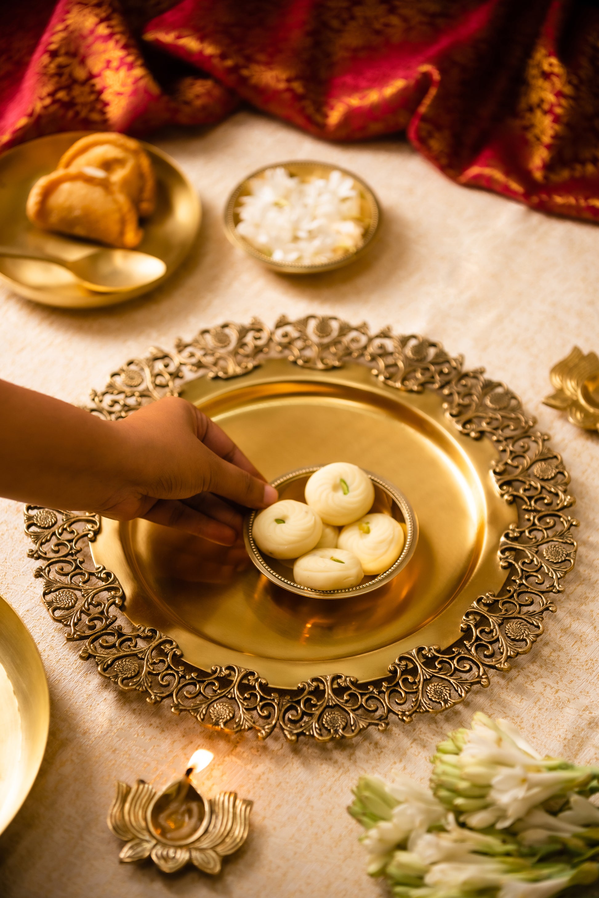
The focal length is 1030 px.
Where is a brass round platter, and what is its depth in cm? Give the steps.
Position in the image: (317, 638)
Opposite edges: (48, 607), (564, 472)
Size in the image = √((564 - 48)² + (607 - 472)²) = 533 px
Real size ≈ 35.5 cm
Depth = focal length · real size / size in the image = 1030 · 35.5 / 533 = 68.6 cm
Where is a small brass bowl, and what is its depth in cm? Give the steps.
Position in the image: (380, 504)
Opposite edges: (245, 547), (418, 524)
Size in the image = √((418 - 245)² + (547 - 524)²) = 175 px
Real size ≈ 11.6 cm
Depth = focal length · real size / size in the image = 1030 · 11.6 / 175 = 68.3 cm
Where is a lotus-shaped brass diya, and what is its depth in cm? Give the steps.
Position in the image: (178, 824)
Opposite edges: (108, 819), (246, 830)
Size in the image = √((246 - 108)² + (830 - 819)²) = 138 px
Real size ≈ 7.9 cm
Depth = focal length · real size / size in the image = 1030 · 7.9 / 138 = 59.0 cm
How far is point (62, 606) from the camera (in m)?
0.651
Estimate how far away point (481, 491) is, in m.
0.720
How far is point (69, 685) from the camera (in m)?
0.652
